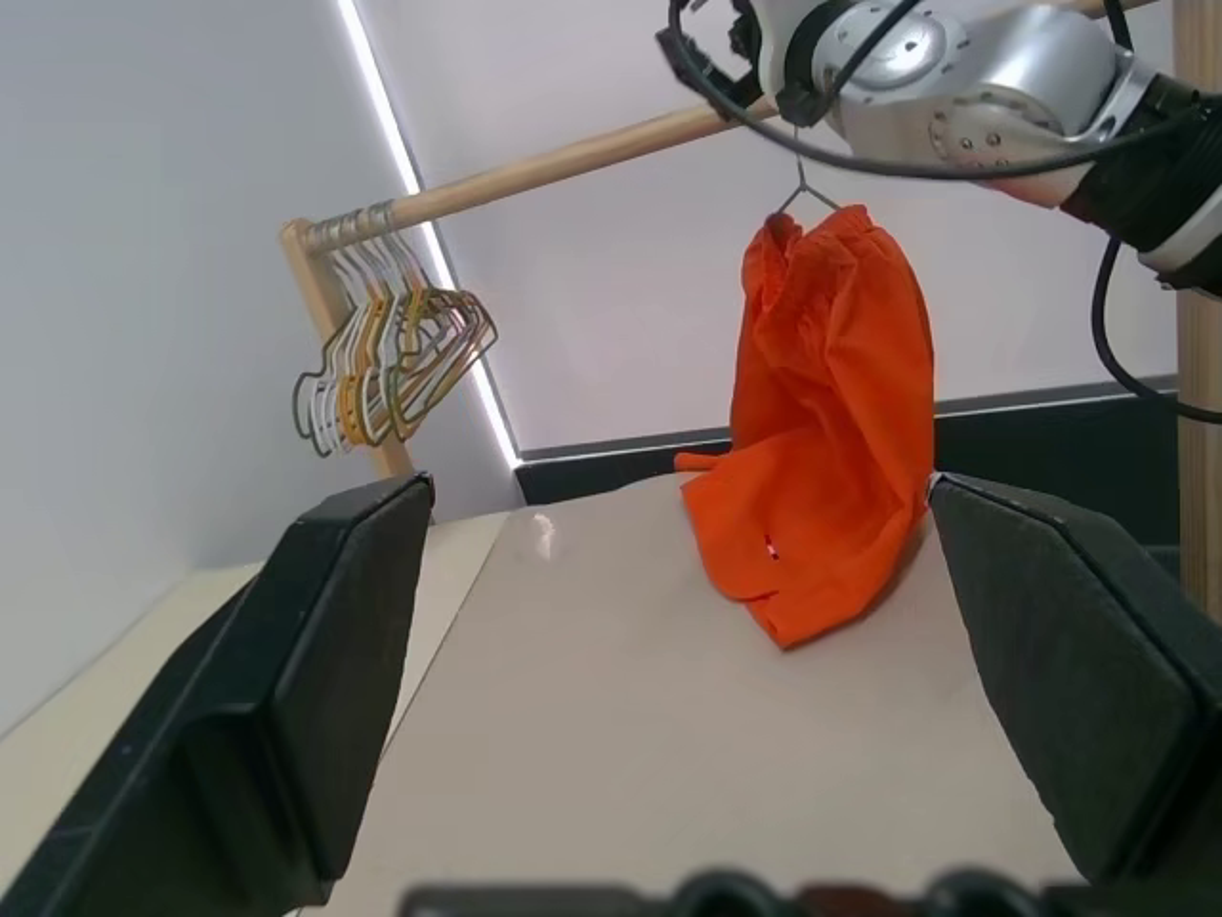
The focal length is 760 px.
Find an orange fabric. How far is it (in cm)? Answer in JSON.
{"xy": [804, 516], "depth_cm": 55.2}
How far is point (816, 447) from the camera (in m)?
0.591
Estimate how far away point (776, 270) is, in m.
0.538
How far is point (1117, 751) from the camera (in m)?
0.067
